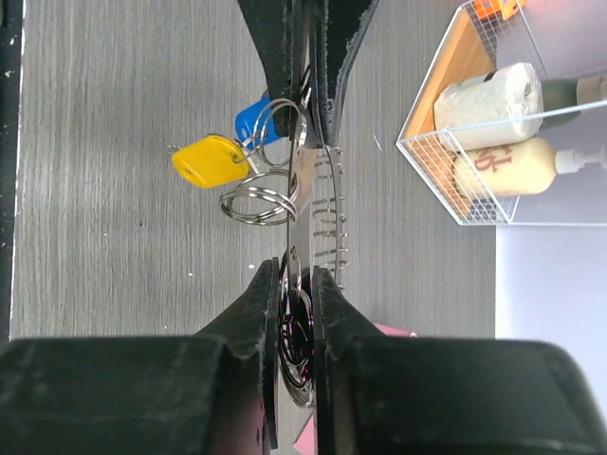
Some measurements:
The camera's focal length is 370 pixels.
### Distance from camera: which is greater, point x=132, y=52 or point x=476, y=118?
point x=476, y=118

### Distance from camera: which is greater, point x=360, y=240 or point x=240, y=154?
point x=360, y=240

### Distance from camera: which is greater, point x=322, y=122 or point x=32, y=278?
point x=32, y=278

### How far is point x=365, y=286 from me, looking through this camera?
46.8 centimeters

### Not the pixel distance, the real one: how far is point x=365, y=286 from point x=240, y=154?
35.0 centimeters

